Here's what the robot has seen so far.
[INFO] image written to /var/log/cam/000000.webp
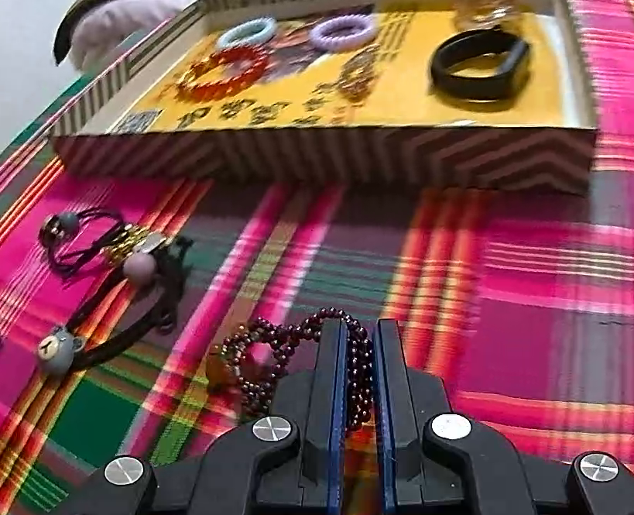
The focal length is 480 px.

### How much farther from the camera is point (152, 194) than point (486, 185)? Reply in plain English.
Roughly 6.3 cm.

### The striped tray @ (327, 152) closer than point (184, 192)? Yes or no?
yes

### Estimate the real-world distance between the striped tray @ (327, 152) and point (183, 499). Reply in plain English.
16.6 cm

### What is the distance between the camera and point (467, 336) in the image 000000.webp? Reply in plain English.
The depth is 15.6 cm.

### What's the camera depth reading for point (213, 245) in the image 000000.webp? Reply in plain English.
21.8 cm or so.

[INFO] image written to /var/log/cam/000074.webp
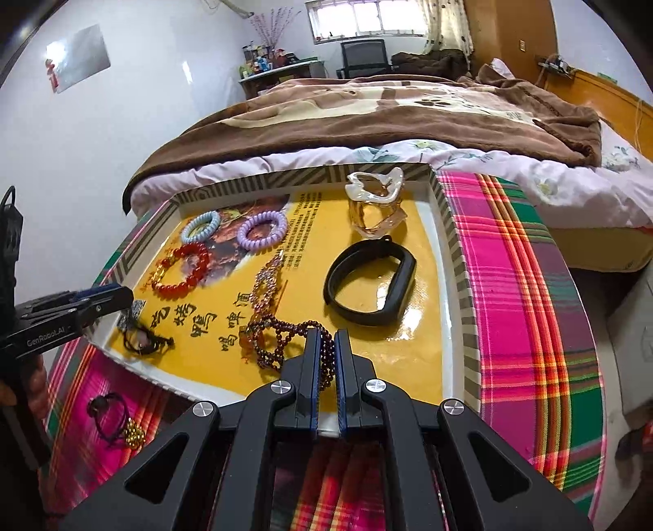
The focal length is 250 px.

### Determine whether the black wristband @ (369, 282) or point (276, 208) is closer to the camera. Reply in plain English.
The black wristband @ (369, 282) is in front.

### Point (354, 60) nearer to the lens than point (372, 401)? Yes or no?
no

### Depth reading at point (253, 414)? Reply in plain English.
Maybe 6.4 cm.

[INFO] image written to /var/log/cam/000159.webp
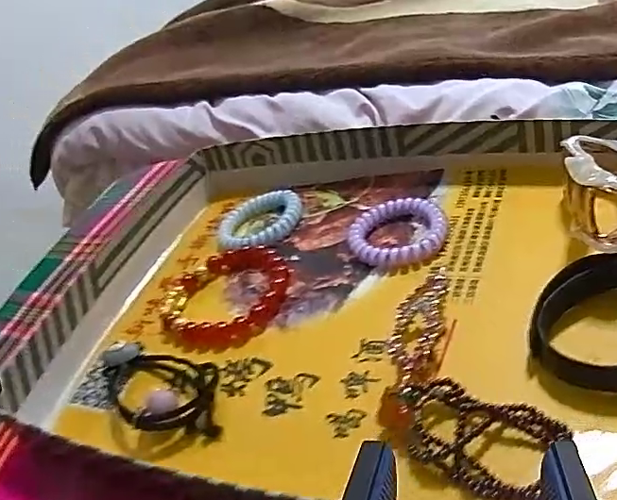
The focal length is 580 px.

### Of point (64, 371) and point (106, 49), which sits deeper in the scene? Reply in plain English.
The farther one is point (106, 49).

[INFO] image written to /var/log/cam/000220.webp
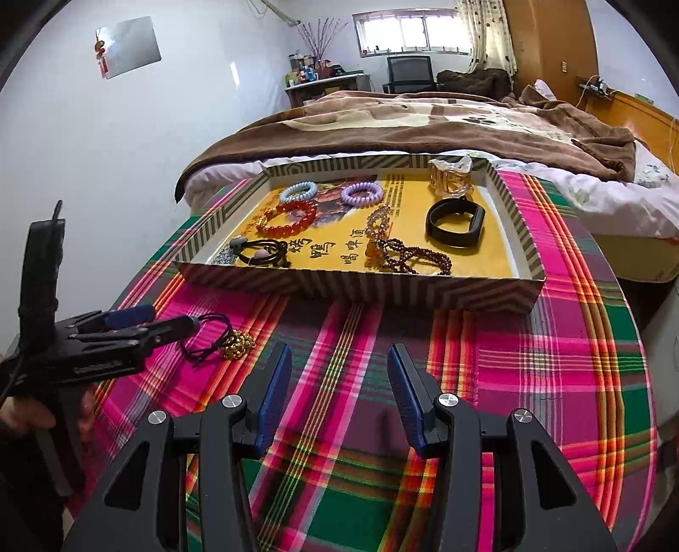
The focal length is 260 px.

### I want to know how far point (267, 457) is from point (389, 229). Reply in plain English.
Close to 21.6 cm.

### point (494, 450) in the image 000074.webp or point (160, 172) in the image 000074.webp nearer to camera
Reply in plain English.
Point (494, 450) in the image 000074.webp.

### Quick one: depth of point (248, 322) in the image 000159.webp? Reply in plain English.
It's 27.1 cm away.

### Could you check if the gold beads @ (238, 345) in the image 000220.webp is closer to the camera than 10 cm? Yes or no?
no

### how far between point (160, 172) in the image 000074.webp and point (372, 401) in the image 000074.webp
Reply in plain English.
approx 78.2 cm

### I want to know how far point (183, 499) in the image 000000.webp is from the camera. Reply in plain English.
Looks like 6.8 cm.

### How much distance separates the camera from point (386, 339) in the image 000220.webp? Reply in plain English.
16.8 cm from the camera.

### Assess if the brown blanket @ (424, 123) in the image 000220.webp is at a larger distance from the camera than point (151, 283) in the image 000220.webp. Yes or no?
yes

